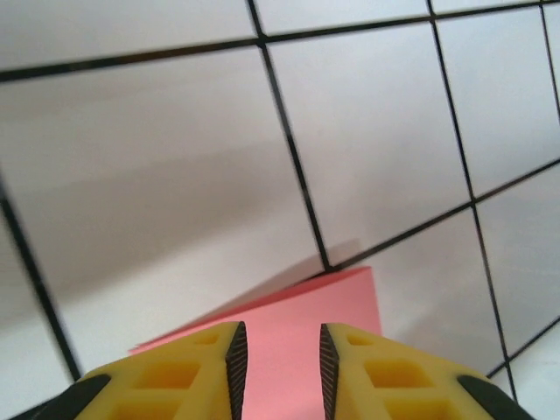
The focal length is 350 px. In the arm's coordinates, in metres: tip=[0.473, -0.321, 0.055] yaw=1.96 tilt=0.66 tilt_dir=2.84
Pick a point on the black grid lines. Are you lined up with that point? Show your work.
Black grid lines: pixel (300, 173)
Where the gripper would land if lowered vertically: (232, 303)
Gap right in the picture ≈ 0.028 m
Gap up in the picture ≈ 0.051 m
Picture right, in the arm's axes = (cos(yaw), sin(yaw)) = (cos(1.96), sin(1.96)) = (-0.379, 0.925)
Picture up, in the arm's axes = (-sin(yaw), cos(yaw)) = (-0.925, -0.379)
Move = gap right × picture right + gap up × picture up = 0.028 × (-0.379, 0.925) + 0.051 × (-0.925, -0.379) = (-0.058, 0.007) m
Goal = tip + move = (0.473, -0.321) + (-0.058, 0.007) = (0.415, -0.314) m
Distance to move = √((-0.058)² + 0.007²) = 0.058 m
Lined up (within 0.02 m)? 0.058 ≥ 0.02, so no
